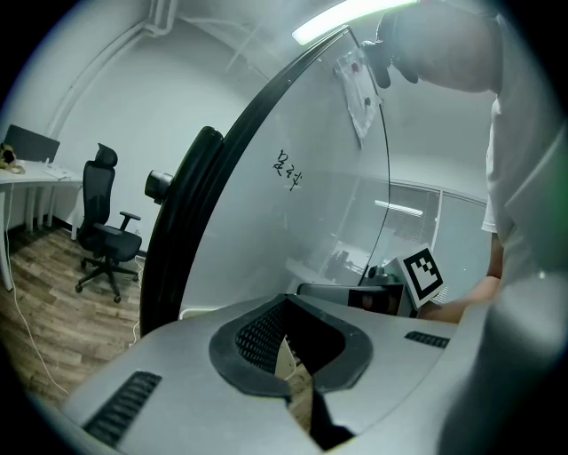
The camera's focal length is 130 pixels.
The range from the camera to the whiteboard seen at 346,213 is 0.319 m.
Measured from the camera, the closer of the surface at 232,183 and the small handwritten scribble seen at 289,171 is the surface at 232,183.
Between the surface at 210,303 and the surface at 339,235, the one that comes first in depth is the surface at 210,303.
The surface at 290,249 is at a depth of 0.201 m.
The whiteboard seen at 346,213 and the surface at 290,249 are 0.202 m apart.
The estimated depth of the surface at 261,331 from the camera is 0.069 m.
